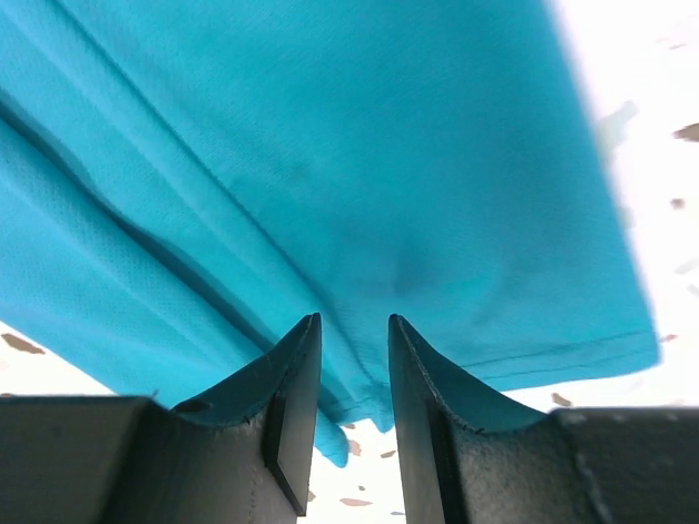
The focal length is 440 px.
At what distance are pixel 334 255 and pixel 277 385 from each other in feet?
0.26

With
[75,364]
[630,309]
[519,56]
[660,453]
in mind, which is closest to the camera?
[660,453]

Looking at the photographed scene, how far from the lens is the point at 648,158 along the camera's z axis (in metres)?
0.12

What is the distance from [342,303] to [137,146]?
0.291ft

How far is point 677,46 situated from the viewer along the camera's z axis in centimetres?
10.6

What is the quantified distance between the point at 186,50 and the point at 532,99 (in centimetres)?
9.4

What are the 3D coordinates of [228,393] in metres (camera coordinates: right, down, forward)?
(-0.022, 0.024, 0.079)

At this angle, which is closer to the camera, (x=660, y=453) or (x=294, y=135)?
(x=660, y=453)

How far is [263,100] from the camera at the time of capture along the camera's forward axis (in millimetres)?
124

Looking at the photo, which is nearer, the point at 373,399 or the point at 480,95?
the point at 480,95

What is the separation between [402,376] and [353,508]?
0.777ft

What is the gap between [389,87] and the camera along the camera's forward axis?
11.9cm

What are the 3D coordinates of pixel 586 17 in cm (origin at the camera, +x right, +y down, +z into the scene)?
(5.7, -5.9, 10.4)

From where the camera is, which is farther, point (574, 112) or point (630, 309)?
point (630, 309)

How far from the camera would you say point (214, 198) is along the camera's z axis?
14.6 cm

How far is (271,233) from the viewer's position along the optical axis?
153mm

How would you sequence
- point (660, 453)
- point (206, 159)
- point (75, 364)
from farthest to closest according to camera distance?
point (75, 364) → point (206, 159) → point (660, 453)

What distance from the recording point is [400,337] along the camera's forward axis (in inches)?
4.63

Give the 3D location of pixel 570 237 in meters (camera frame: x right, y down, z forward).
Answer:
(0.073, -0.008, 0.143)

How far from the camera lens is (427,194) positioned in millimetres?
138

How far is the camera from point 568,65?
0.365ft

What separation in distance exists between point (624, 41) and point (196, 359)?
0.615 feet
